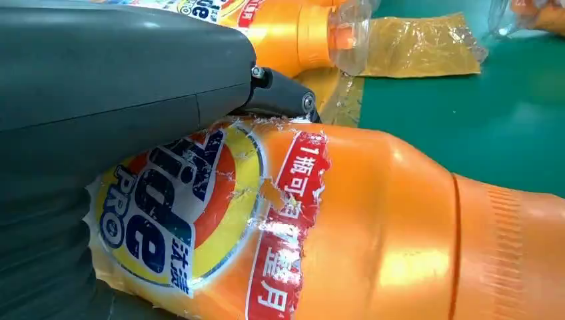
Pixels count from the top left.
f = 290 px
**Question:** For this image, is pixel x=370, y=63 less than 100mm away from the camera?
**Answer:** No.

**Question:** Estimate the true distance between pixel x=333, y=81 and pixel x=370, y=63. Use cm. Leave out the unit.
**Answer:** 4.4

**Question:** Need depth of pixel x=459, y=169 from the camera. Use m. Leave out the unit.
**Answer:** 0.186

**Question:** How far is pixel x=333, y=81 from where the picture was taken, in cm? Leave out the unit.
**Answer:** 27.7

